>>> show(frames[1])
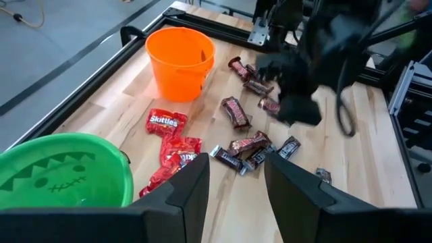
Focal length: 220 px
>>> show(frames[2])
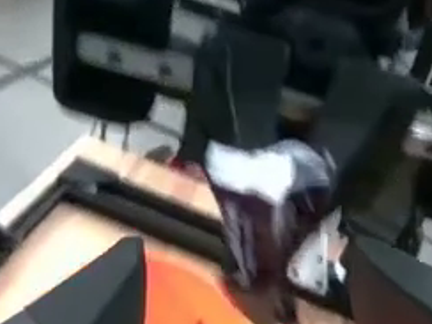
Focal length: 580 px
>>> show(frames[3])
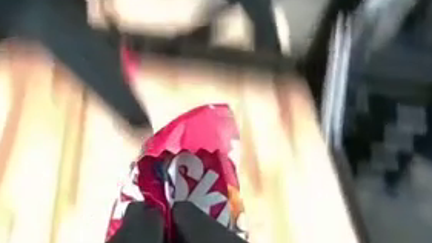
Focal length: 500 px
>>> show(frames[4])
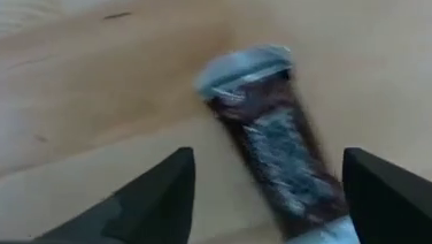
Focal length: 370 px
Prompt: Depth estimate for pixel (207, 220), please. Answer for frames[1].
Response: 36.1 cm

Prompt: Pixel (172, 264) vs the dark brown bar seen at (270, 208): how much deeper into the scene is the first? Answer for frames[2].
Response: 32.1 cm

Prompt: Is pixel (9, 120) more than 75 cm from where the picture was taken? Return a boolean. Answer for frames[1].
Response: true

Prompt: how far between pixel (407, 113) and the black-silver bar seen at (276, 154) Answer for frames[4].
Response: 5.0 cm

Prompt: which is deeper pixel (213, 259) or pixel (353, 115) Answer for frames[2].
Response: pixel (213, 259)

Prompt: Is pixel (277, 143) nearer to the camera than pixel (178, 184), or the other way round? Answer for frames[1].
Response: pixel (178, 184)

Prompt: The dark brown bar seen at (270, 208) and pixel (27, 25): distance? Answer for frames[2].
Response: 397.4 cm

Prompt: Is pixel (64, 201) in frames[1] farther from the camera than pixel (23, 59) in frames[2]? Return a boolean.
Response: false

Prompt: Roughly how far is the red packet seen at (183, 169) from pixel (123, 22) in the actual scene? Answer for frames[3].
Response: 68.3 cm

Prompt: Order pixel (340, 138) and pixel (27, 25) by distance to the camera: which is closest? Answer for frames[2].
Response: pixel (340, 138)

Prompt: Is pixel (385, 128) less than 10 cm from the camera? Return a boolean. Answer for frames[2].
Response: false

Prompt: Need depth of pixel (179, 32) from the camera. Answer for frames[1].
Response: 51.1 cm

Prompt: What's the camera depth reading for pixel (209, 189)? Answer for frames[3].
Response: 12.0 cm

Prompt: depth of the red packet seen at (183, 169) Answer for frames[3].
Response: 11.8 cm

